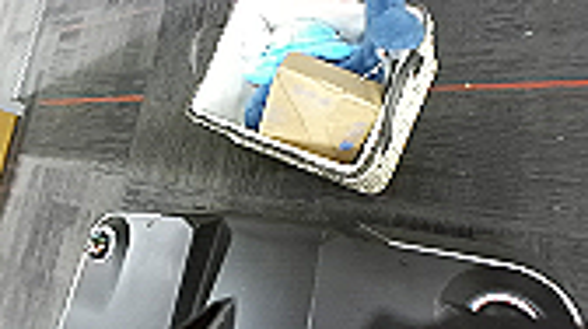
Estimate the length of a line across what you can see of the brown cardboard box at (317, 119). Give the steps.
Actual size ≈ 14.0 cm
Edges: (307, 150), (336, 67)
Size in the image = √((336 - 307)² + (150 - 67)²) = 88 px
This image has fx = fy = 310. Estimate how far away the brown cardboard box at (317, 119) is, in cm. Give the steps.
Distance = focal length · actual size / size in the image = 310 · 14.0 / 88 = 49.3 cm
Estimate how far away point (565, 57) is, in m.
0.499
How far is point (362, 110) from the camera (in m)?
0.450
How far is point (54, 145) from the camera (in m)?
1.121
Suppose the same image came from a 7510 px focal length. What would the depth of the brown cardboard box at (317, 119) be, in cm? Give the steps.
Distance = focal length · actual size / size in the image = 7510 · 14.0 / 88 = 1194.8 cm
